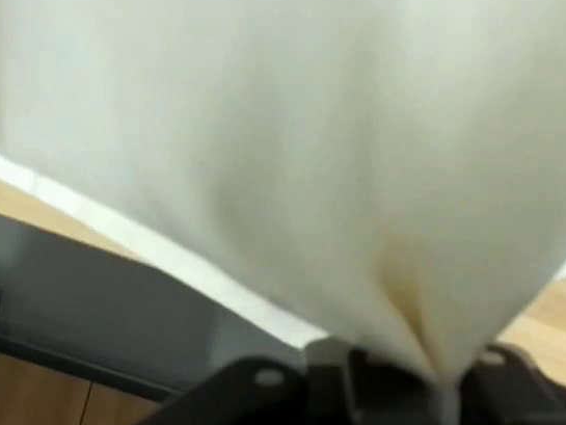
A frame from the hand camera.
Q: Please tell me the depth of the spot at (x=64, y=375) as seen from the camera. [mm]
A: 2542 mm.
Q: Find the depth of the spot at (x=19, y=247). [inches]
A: 84.8 in.
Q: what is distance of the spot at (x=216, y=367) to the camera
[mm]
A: 2530 mm.
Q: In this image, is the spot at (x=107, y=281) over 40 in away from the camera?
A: Yes.
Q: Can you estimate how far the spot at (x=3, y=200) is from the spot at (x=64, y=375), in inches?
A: 90.7 in.
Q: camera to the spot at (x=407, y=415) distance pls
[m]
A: 0.103 m.
